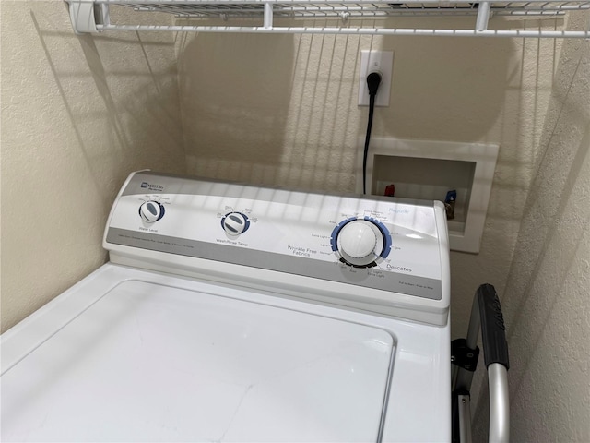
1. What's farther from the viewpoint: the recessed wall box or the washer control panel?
The recessed wall box.
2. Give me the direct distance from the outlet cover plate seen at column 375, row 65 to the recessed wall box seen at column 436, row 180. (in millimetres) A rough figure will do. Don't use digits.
Two hundred ninety-three millimetres.
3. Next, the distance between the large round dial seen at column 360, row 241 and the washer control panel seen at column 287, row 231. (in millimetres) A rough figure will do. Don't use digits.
One hundred forty-six millimetres.
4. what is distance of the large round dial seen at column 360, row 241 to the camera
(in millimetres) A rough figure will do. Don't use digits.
Nine hundred sixty millimetres.
